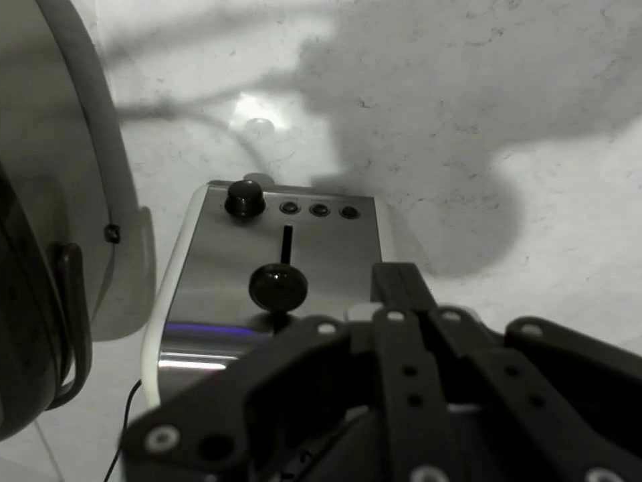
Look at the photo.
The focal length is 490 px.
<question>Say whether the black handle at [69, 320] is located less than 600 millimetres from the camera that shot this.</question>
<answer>yes</answer>
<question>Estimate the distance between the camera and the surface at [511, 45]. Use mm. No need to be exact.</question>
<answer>334</answer>
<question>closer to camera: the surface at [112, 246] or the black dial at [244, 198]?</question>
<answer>black dial at [244, 198]</answer>
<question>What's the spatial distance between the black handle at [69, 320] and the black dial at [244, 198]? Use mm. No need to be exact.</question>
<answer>141</answer>
